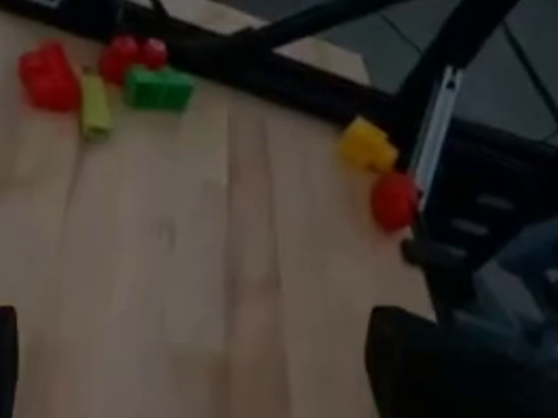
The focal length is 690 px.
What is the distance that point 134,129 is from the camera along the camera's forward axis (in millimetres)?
622

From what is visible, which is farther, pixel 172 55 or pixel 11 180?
pixel 172 55

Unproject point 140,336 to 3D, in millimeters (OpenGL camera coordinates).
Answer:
(-96, -88, -463)

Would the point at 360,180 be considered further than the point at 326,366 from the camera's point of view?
Yes

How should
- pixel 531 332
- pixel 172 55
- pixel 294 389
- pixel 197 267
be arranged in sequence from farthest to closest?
pixel 531 332
pixel 172 55
pixel 197 267
pixel 294 389

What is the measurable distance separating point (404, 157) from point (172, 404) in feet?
1.43

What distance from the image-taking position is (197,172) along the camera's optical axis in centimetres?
61.9

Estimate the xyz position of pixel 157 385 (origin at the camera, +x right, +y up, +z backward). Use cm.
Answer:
(-8.0, -11.7, -44.3)

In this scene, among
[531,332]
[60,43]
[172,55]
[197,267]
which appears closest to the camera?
[197,267]

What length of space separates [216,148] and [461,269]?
0.26 metres

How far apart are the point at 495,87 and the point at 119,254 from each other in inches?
126.93

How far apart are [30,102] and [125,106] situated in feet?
0.31

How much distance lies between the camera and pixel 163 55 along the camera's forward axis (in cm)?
67.0

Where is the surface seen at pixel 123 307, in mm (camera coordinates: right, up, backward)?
(-110, -70, -473)

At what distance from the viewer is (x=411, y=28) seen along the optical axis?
10.859ft

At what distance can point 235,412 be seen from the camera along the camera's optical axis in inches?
18.01

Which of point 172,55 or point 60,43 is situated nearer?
point 60,43

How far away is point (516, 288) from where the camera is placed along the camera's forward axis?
5.705 feet

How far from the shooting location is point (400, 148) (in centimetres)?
78.8

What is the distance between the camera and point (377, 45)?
302.0cm

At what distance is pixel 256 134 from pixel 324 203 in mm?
101

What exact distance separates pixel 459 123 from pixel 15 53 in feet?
1.69

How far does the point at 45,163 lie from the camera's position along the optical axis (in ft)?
1.76
